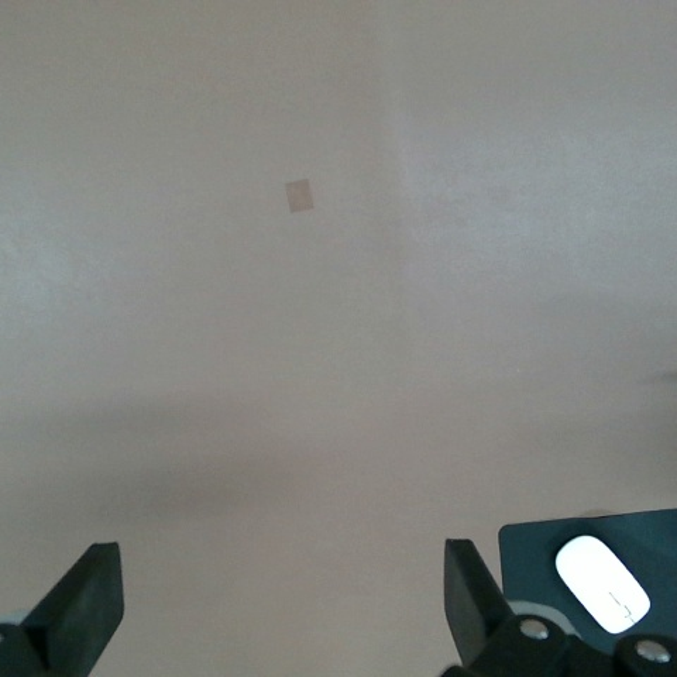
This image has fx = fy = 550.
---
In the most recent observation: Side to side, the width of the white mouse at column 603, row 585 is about 59 mm.
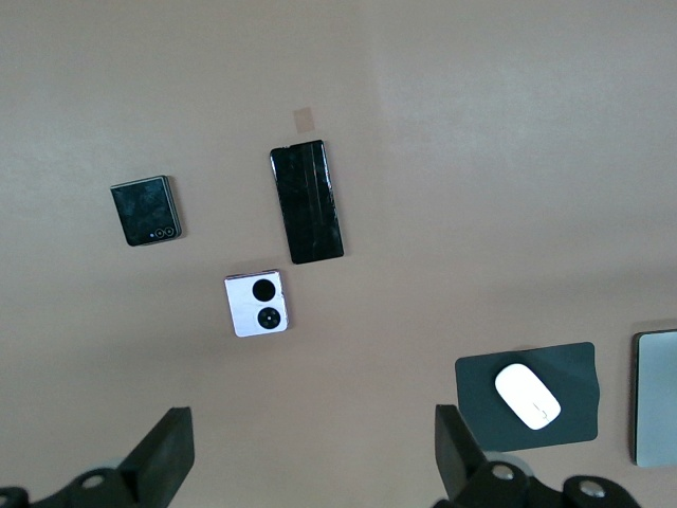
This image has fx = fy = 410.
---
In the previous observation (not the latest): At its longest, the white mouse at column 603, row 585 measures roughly 111 mm.
